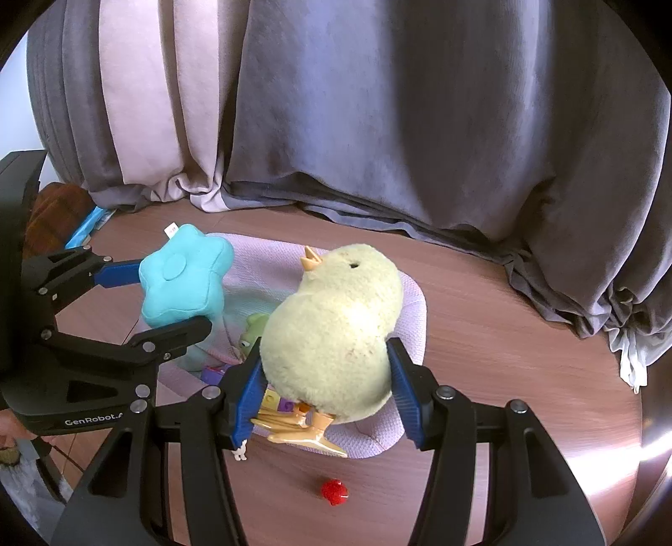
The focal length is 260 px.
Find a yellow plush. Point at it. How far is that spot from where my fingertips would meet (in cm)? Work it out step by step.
Where the fingertips would meet: at (331, 344), depth ~ 12.9 cm
Yellow plush: at (323, 349), depth ~ 8.3 cm
Ahead = object depth - fingertip depth = 8.3 - 12.9 = -4.6 cm
Right of the fingertips ~ -0.3 cm
Down from the fingertips ~ -1.1 cm
Straight-line distance = sqrt(ahead**2 + right**2 + down**2) = sqrt((-4.6)**2 + (-0.3)**2 + (-1.1)**2) = 4.7 cm
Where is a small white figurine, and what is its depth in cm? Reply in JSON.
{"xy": [241, 455], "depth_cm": 19.6}
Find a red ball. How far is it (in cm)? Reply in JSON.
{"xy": [334, 492], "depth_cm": 16.1}
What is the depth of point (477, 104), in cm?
20.5
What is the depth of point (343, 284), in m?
0.095
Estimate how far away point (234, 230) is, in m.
0.422
